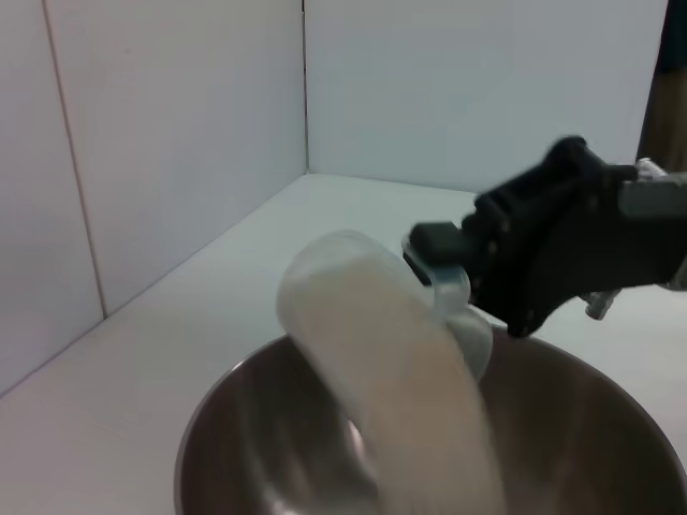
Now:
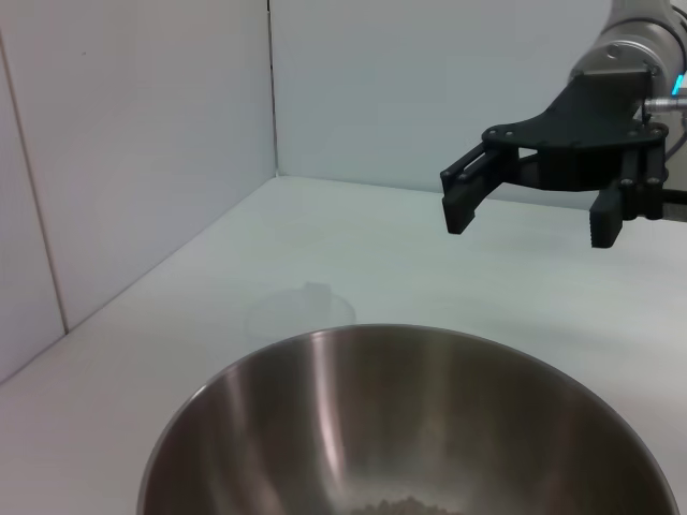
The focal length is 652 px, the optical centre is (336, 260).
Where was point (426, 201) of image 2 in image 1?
[453, 200]
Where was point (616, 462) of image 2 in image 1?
[629, 447]
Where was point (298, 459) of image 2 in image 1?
[324, 438]
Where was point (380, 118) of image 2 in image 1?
[409, 118]
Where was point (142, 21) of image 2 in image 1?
[182, 22]
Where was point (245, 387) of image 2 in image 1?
[275, 368]
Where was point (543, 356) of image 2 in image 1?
[564, 351]
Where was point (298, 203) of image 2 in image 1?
[327, 200]
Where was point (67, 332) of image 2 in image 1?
[105, 317]
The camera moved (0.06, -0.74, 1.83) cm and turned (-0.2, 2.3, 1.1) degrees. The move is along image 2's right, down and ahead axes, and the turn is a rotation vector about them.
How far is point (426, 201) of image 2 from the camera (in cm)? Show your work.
In image 1: (453, 200)
Lens distortion: small
Without the rotation = (453, 200) rotated by (0.2, -2.3, -1.1) degrees = (425, 196)
Shift in y = 196 - 201 = -5 px, too small to triangulate
Depth ~ 78.4 cm
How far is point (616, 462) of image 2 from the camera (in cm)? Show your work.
In image 1: (629, 447)
Lens distortion: small
Without the rotation = (629, 447) rotated by (0.2, -2.3, -1.1) degrees = (601, 436)
Shift in y = 436 - 462 = -26 px
Pixels from centre = 436 - 260 = 176 px
Depth = (focal length * move down - pixels from centre * move ahead) / shift = (652 * (-0.74) - 176 * 1.83) / (-26) = (-482.48 - 322.08) / (-26) = -804.56 / (-26) = 30.9 cm
